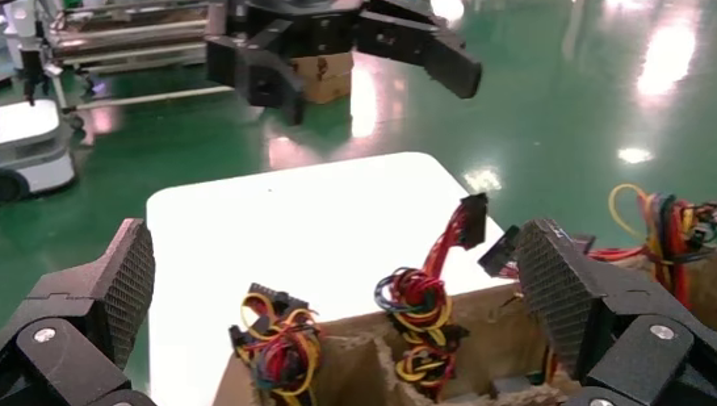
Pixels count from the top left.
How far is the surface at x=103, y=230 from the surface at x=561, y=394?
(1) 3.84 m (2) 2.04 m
2
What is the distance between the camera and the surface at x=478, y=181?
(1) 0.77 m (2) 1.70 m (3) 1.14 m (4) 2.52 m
4
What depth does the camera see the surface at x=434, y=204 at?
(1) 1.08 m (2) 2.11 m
1
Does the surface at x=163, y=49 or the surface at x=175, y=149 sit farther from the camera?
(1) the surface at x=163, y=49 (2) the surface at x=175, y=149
1
